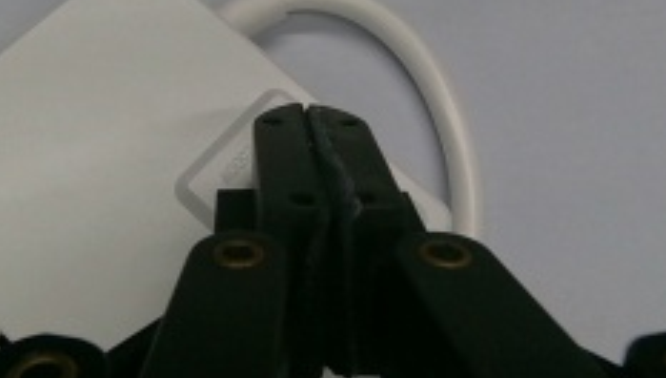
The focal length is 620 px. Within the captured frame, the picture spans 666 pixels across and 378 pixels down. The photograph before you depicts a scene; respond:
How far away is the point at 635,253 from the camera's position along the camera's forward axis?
0.152 m

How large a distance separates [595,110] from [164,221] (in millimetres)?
112

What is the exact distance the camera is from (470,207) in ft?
0.460

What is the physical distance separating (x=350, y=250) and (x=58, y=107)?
64 mm

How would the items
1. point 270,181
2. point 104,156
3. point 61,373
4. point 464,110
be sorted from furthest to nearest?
point 464,110 > point 104,156 > point 270,181 > point 61,373

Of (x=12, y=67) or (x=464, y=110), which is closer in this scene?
(x=12, y=67)

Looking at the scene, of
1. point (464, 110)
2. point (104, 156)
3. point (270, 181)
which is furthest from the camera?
point (464, 110)

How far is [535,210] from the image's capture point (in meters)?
0.150

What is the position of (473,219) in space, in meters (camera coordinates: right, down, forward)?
(0.030, 0.006, 0.140)

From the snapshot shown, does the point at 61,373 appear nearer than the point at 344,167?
Yes

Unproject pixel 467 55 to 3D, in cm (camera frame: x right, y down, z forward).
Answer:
(3.3, -3.4, 16.0)

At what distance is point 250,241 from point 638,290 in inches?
4.22

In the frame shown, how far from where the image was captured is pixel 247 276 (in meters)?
0.072

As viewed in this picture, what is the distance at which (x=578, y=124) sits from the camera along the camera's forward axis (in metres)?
0.160

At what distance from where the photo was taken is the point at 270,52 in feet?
0.488

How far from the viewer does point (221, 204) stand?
0.099m

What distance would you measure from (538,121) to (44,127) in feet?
0.375

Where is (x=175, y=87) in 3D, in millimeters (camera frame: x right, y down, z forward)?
(-30, -19, 116)

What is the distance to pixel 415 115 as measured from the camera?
0.151 metres

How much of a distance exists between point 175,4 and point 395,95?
5.8 centimetres

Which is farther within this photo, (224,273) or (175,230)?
(175,230)

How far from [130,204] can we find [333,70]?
0.065m

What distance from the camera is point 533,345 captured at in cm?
6.5
